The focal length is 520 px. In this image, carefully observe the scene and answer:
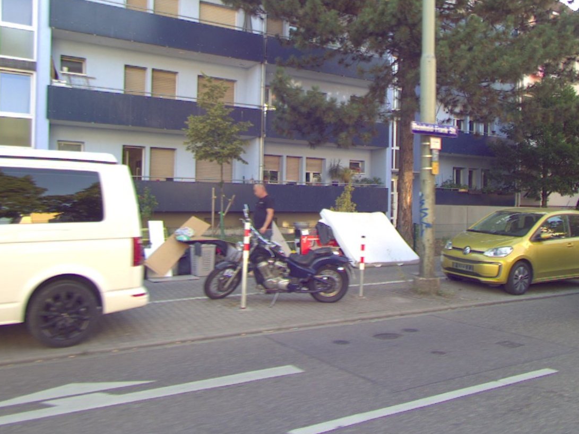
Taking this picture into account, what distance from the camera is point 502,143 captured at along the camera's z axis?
24.4 m

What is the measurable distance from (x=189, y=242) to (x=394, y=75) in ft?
24.7

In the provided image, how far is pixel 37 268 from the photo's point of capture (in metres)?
5.37

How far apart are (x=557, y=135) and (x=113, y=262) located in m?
21.1

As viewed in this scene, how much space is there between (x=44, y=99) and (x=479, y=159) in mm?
21422

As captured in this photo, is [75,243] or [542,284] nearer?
[75,243]

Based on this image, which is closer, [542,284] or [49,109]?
[542,284]

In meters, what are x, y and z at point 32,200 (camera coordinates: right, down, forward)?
(-2.66, -0.17, 5.40)

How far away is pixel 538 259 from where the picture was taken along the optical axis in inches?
380

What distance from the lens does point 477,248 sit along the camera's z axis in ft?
31.1

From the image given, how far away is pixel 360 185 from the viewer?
22.4 meters

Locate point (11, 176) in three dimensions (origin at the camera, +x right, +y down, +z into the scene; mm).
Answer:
(-2860, -401, 5362)

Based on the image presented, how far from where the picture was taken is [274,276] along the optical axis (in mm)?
7885

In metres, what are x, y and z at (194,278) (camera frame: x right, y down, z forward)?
(-1.66, 1.03, 9.20)

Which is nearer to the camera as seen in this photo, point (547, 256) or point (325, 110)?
point (547, 256)

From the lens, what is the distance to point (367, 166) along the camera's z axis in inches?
945

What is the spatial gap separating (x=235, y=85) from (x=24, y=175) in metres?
15.8

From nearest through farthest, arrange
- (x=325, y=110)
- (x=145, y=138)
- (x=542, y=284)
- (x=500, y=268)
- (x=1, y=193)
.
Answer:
(x=1, y=193) → (x=500, y=268) → (x=542, y=284) → (x=325, y=110) → (x=145, y=138)

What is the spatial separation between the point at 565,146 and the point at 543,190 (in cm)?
311

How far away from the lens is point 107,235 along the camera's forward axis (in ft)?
18.9

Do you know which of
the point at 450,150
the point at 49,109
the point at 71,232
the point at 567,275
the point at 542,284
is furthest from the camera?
the point at 450,150

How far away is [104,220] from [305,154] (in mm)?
17297

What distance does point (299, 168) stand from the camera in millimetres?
22205
